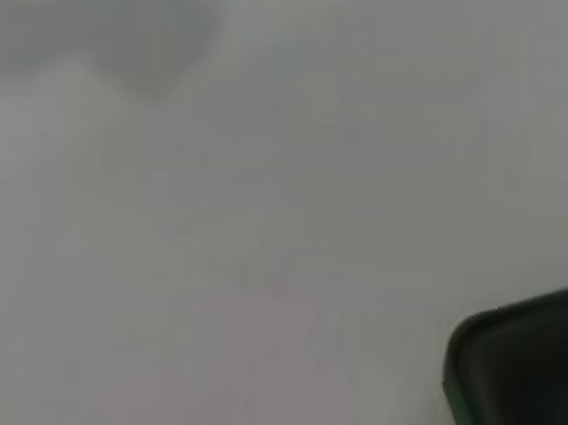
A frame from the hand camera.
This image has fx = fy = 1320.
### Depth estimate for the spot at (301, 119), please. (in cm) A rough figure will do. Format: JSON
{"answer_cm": 26}

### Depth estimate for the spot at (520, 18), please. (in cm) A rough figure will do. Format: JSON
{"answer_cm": 27}

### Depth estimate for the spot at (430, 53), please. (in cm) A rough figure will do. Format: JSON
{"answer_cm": 27}

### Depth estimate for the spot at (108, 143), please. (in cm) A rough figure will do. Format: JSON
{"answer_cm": 26}

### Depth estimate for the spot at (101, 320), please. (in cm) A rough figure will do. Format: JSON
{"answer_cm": 24}

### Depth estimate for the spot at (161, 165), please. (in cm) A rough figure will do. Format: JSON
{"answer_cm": 26}

